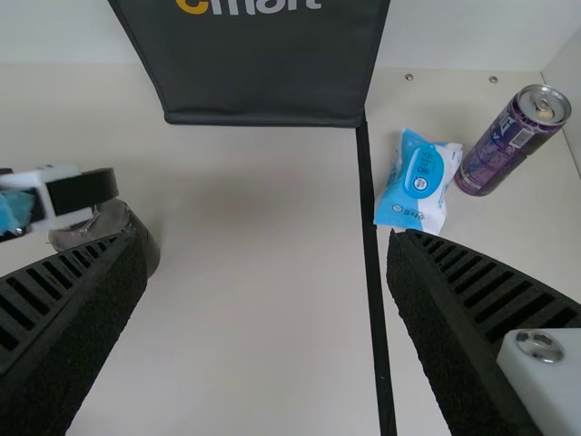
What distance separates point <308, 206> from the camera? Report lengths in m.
0.481 meters.

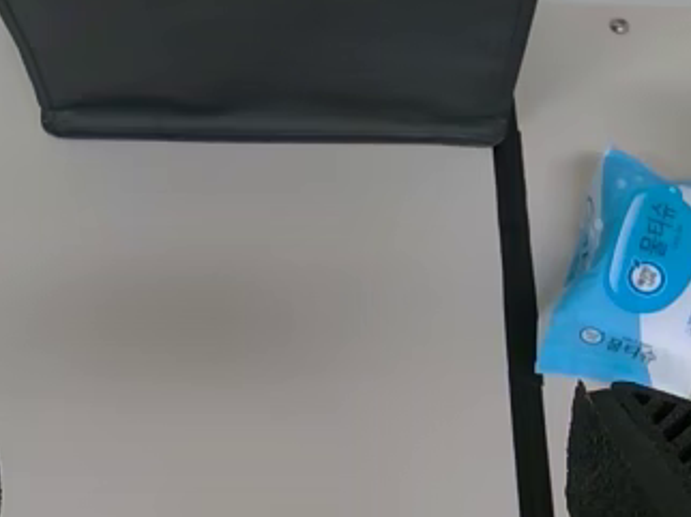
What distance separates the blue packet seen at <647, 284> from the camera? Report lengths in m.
0.438 meters.

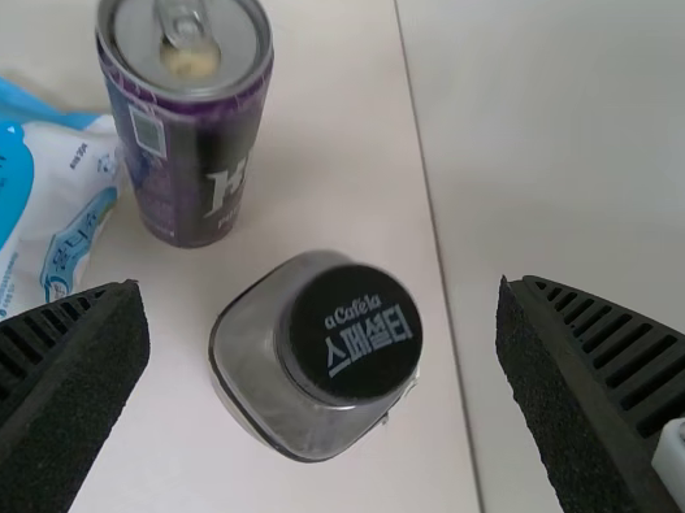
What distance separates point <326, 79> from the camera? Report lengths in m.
0.359 meters.

